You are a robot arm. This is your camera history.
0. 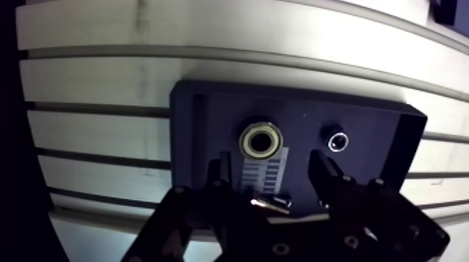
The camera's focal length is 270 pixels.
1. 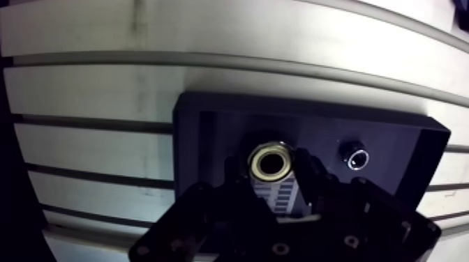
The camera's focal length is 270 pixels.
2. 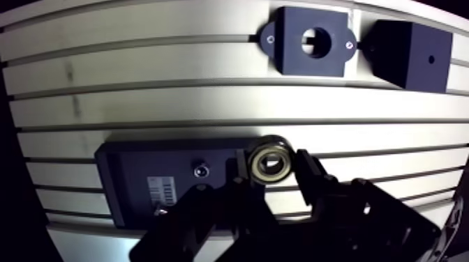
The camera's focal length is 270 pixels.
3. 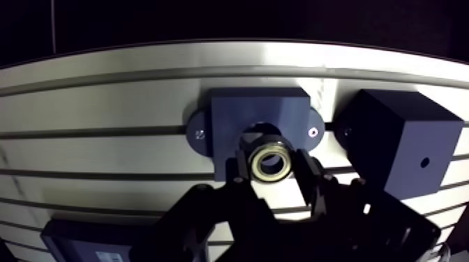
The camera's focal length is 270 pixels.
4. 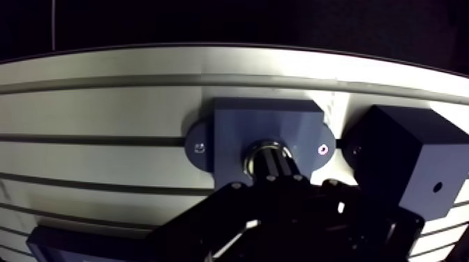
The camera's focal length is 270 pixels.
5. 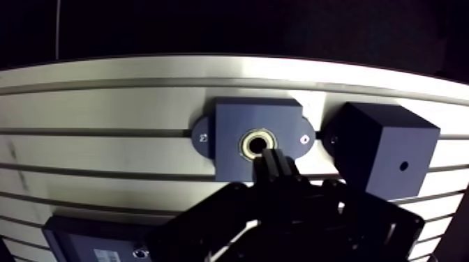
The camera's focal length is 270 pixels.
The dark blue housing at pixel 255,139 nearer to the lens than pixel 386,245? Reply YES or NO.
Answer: NO
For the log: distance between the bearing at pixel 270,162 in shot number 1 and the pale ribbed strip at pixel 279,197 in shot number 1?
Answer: roughly 43 mm
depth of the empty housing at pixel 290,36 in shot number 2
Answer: roughly 261 mm
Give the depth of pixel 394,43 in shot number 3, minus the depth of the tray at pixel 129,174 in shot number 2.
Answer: -141 mm
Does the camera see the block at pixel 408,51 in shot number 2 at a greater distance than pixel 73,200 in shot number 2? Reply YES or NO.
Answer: NO
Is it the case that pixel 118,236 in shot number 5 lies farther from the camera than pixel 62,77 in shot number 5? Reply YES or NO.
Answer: YES
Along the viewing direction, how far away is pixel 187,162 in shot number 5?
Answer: roughly 268 mm
